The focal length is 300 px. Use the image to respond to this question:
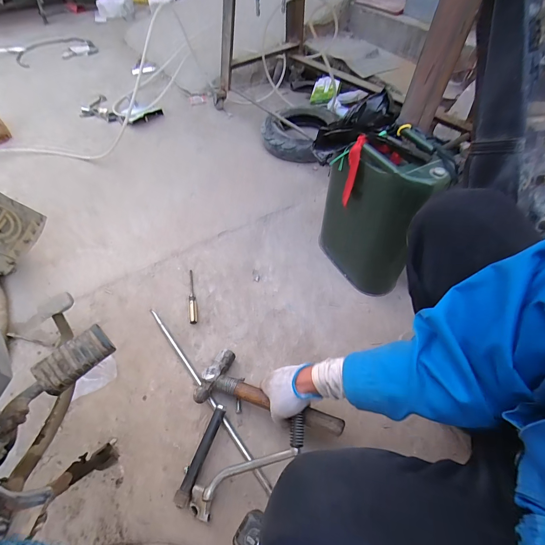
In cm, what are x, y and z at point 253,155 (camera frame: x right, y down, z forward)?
(-7.6, -47.1, 122.3)

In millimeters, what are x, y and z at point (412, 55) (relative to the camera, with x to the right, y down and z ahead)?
(682, -1061, 1484)

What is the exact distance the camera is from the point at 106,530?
21.58 inches

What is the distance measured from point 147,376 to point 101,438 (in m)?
0.143

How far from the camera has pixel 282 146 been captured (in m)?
1.183

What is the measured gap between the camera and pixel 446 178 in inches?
20.74

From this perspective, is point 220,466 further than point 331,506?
Yes

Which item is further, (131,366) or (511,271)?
(131,366)

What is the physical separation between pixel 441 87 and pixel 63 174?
1.321 m

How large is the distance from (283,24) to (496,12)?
957 millimetres

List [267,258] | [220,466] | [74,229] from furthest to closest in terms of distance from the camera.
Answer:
[74,229]
[267,258]
[220,466]

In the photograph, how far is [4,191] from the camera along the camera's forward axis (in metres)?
1.150

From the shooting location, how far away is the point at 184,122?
4.639 ft

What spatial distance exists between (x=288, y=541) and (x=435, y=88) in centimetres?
91.2

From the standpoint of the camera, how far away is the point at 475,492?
12.09 inches

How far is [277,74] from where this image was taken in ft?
5.246

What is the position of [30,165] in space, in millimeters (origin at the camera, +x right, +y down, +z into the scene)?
(-995, -441, 1245)

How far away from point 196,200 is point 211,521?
868mm

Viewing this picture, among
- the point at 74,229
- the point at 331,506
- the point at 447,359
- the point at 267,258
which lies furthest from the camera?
the point at 74,229

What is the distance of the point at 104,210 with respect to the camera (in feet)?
3.383

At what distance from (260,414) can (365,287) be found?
16.32 inches

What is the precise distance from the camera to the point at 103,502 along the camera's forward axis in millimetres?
572
